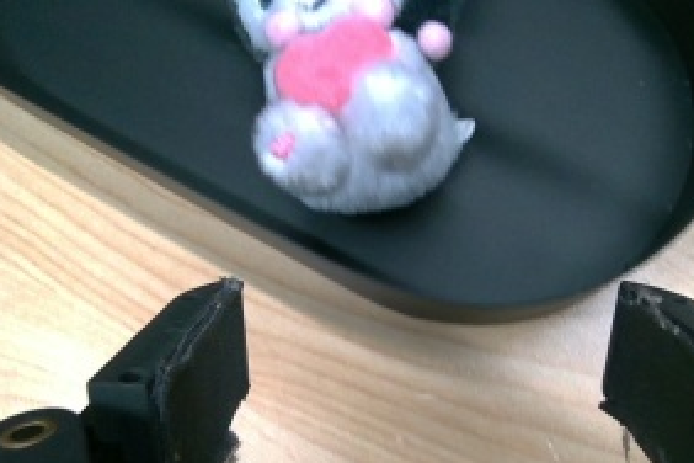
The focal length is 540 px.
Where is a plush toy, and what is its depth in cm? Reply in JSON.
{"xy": [360, 134], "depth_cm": 13.8}
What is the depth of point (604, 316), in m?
0.169
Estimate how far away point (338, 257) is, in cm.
17.7
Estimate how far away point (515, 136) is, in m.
0.183
